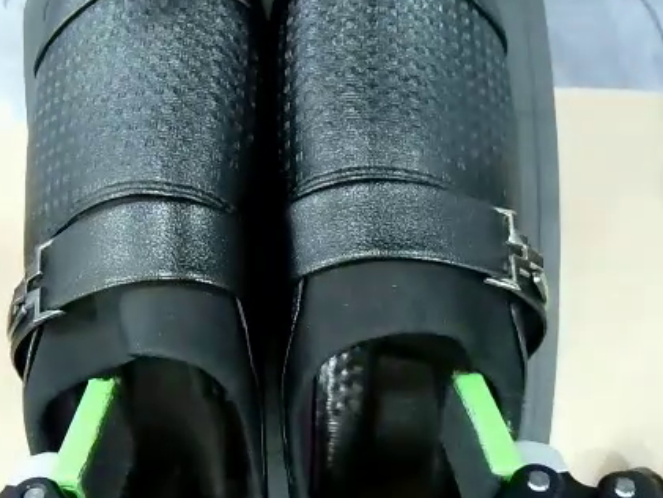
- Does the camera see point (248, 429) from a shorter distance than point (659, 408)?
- yes
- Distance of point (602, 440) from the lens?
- 30.9 centimeters
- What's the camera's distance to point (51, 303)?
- 12.9 centimeters
